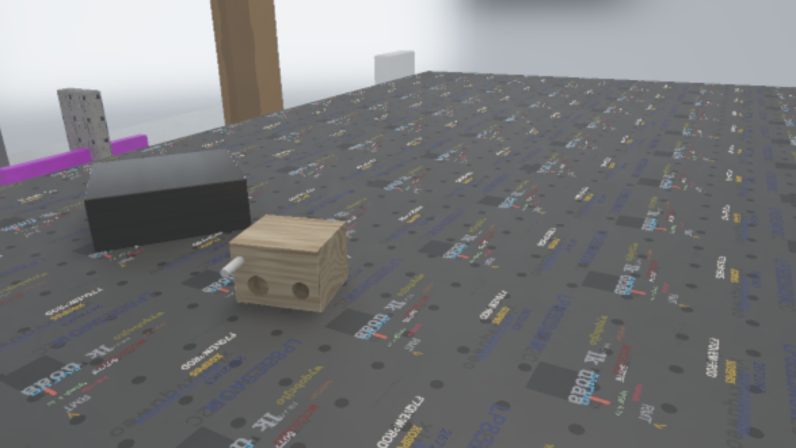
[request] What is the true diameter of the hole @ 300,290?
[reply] about 16 millimetres
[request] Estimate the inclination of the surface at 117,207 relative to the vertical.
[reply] about 0°
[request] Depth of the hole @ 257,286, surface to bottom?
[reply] about 16 millimetres
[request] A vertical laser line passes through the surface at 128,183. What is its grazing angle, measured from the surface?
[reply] about 90°
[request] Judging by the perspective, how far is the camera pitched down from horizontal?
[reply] about 22°
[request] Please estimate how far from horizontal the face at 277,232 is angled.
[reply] about 0°
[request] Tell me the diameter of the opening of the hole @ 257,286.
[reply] about 19 millimetres
